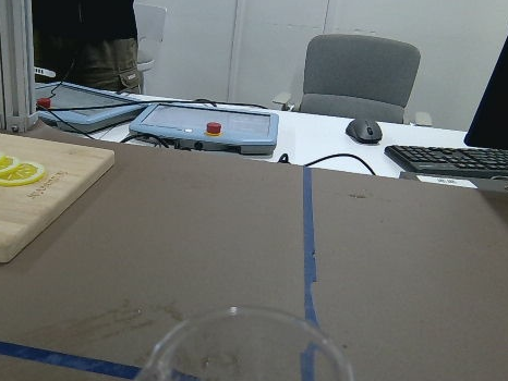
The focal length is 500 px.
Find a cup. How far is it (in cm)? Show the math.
Location: (241, 373)
Edges: (137, 374), (352, 374)
Span in pixels = 352 − 137 = 215 px
Physical span ≈ 13.1 cm
Distance = focal length × physical span ÷ span in pixels = 500 × 13.1 ÷ 215 = 30.5 cm
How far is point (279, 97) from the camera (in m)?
2.010
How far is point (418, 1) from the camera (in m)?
2.280
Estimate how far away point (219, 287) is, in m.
0.389
